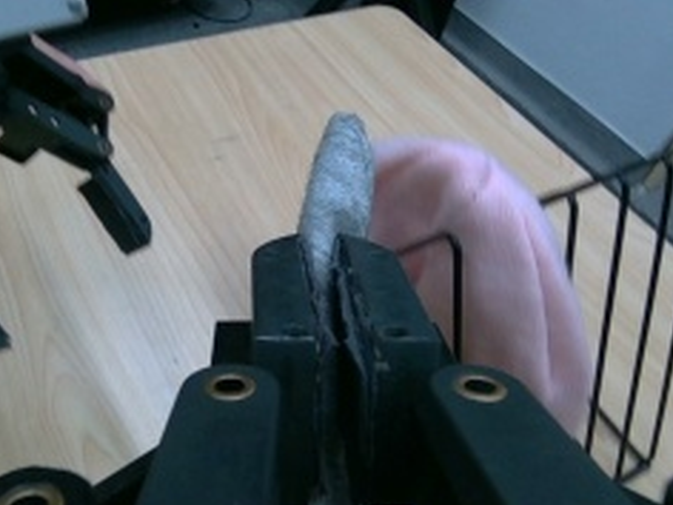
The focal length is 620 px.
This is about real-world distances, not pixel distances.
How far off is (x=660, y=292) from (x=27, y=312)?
1.497 feet

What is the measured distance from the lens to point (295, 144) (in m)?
0.527

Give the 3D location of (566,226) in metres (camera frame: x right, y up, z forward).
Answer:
(0.184, 0.021, 0.525)

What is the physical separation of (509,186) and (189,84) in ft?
1.300

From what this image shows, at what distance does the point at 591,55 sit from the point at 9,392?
5.061 ft

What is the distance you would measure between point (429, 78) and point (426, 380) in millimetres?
588

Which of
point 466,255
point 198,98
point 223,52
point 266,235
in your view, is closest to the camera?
point 466,255

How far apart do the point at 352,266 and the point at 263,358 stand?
26 mm

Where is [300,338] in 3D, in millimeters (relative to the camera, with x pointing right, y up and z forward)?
(-5, -11, 79)

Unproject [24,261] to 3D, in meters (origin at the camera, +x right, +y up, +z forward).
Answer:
(-0.211, -0.006, 0.396)

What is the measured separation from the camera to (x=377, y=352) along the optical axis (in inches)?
3.09

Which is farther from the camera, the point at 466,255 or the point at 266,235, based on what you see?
the point at 266,235

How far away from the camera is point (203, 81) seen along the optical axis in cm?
56.0

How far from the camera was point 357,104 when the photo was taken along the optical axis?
1.909 ft

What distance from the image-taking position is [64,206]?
43.3cm

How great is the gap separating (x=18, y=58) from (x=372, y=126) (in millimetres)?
363

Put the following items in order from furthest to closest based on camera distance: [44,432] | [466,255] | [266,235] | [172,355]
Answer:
[266,235] > [172,355] > [44,432] > [466,255]

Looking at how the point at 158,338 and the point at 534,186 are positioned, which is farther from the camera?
the point at 534,186

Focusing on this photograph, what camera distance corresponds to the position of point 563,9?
1.558 meters

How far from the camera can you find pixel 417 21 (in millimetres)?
1573

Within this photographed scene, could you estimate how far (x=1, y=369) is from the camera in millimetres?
345

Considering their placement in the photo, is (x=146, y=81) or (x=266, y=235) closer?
(x=266, y=235)

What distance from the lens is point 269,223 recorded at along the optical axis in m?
0.462
